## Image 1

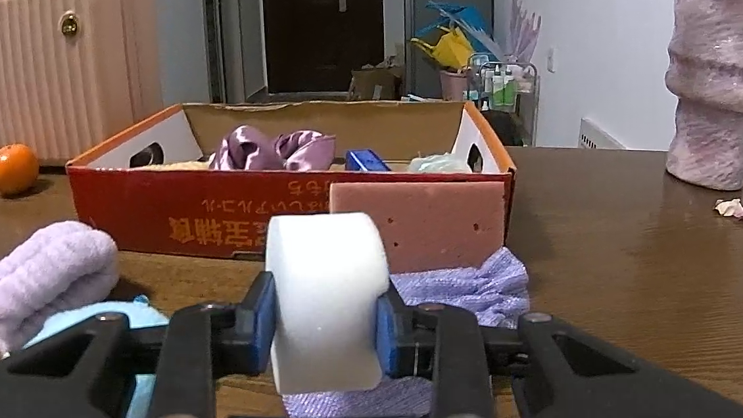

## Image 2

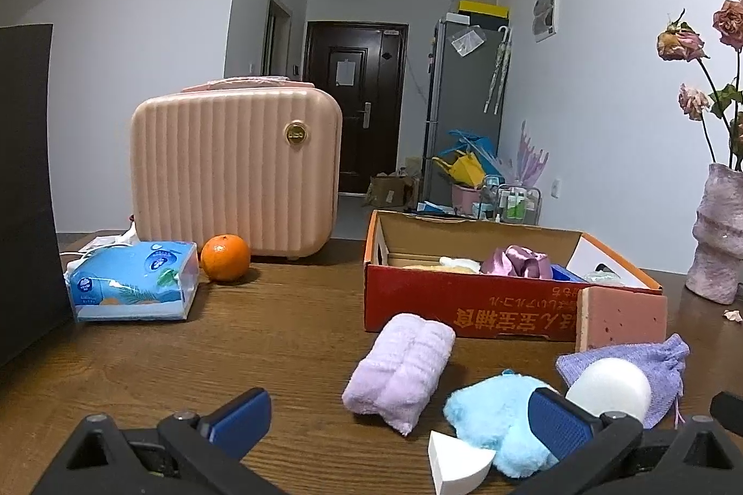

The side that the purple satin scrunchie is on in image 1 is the left.
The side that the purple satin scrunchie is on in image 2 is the right.
